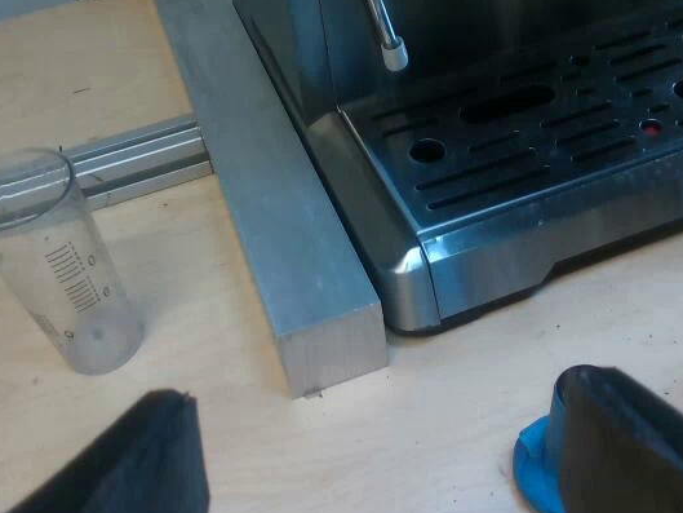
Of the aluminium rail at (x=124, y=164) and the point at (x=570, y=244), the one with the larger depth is the aluminium rail at (x=124, y=164).
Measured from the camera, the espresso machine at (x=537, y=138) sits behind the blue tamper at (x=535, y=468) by 0.08 m.
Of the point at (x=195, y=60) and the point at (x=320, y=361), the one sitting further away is the point at (x=195, y=60).
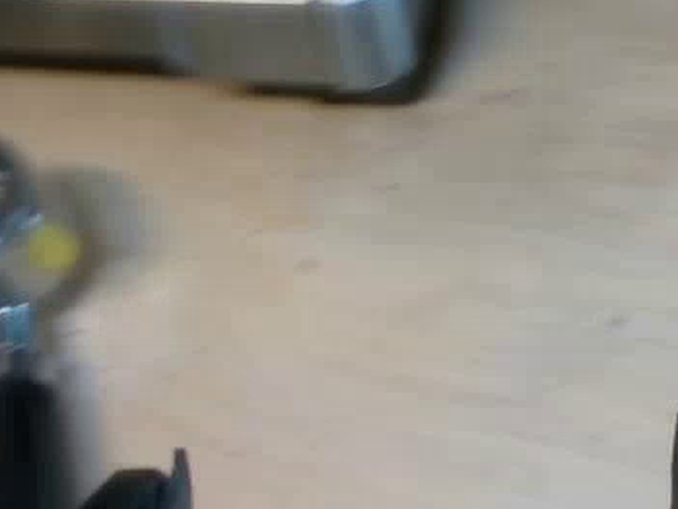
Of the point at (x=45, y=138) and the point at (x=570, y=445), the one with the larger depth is the point at (x=45, y=138).
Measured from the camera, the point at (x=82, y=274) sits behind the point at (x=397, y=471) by 0.07 m.
